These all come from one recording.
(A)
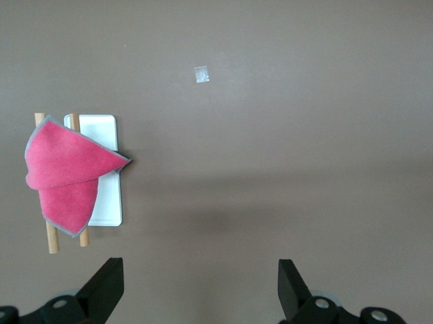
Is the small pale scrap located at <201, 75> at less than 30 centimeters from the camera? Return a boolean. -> false
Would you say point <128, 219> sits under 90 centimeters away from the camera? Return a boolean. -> true
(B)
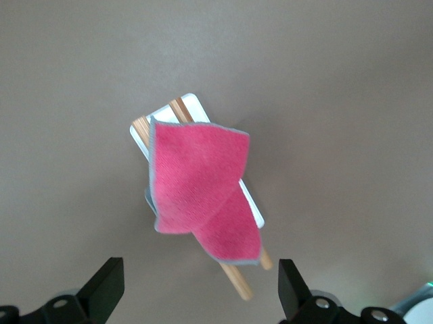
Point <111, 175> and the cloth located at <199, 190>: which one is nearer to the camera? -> the cloth located at <199, 190>
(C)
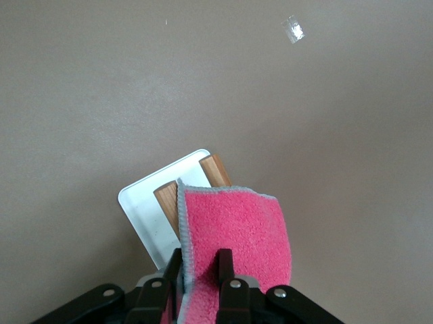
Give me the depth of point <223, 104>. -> ~30.0 centimeters
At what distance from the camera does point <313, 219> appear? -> ~34.5 centimeters
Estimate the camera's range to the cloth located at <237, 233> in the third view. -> ~16.4 centimeters
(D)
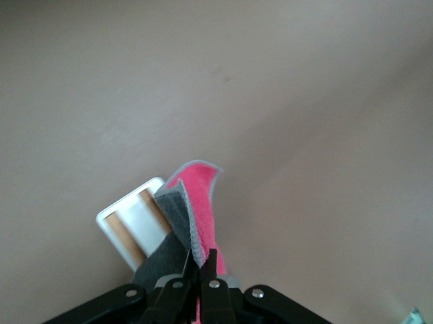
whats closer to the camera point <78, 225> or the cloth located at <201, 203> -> the cloth located at <201, 203>
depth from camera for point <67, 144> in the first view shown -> ~43.1 centimeters
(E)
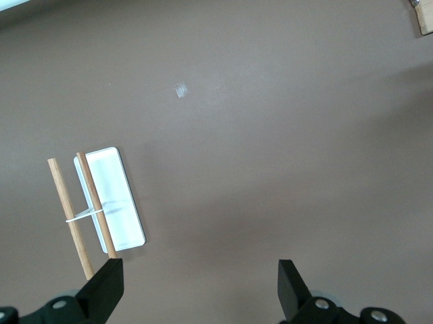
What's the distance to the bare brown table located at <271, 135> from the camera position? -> ~57.6 centimeters
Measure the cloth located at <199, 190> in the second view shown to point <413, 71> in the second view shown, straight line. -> ~41.4 centimeters
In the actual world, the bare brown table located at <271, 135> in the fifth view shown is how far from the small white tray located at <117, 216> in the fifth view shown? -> ~39.8 centimeters
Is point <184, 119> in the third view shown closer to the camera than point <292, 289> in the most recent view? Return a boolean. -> false
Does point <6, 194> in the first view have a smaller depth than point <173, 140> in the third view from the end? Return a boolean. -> false
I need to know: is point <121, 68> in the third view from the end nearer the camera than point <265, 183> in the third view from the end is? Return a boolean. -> true
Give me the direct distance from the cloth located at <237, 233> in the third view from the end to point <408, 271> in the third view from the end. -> ~39.8 centimeters
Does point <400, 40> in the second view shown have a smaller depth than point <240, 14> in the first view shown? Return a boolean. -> true
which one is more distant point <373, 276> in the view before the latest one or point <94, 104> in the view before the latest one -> point <373, 276> in the view before the latest one
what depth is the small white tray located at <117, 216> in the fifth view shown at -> ~61.1 centimeters
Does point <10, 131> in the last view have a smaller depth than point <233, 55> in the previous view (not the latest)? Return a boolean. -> false
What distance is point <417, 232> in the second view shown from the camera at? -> ~49.7 centimeters
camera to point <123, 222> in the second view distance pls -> ~39.6 centimeters
